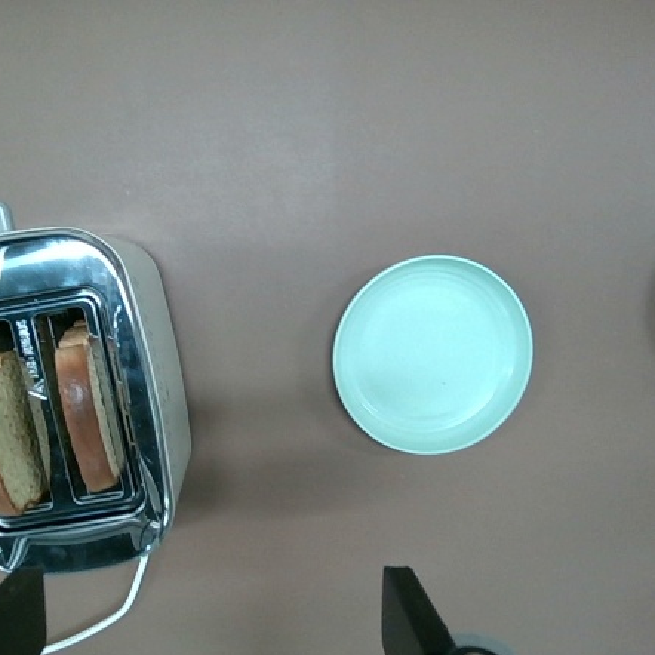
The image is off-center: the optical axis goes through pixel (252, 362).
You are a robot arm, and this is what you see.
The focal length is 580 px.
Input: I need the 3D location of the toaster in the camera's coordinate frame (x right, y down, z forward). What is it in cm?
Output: (-16.4, -4.9, 38.4)
